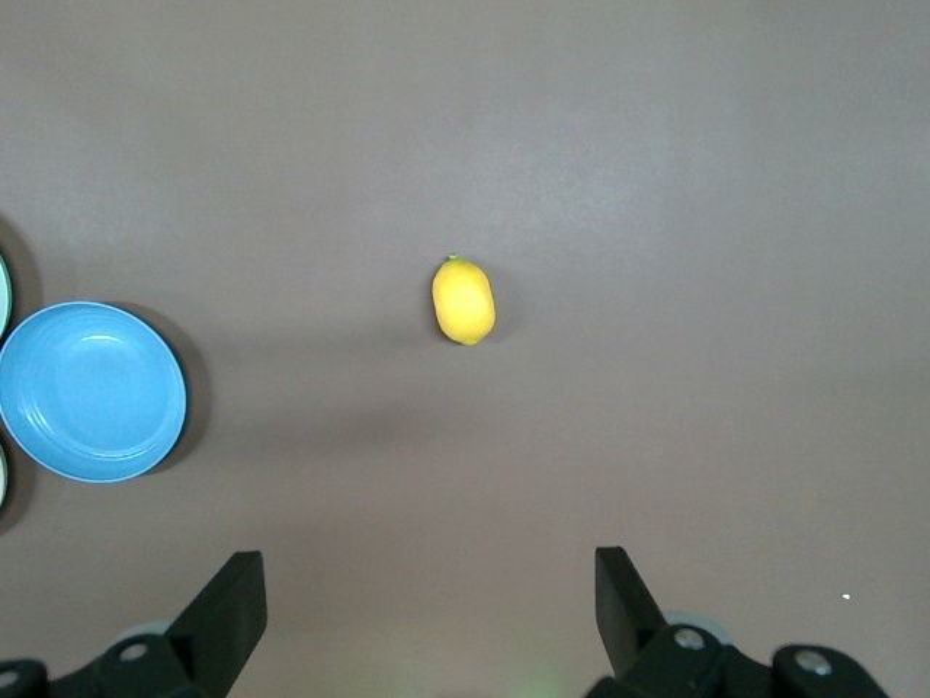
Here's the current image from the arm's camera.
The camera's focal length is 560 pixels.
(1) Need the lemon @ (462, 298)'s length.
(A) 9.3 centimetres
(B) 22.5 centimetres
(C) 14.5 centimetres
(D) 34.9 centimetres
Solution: A
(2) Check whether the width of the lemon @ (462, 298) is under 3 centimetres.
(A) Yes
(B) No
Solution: B
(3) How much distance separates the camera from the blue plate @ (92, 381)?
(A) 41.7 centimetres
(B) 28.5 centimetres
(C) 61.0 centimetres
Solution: C
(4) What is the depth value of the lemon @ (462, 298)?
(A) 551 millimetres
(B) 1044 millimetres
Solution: A
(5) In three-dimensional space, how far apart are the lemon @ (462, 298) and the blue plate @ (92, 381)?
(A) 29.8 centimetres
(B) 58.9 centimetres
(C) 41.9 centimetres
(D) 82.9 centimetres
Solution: C
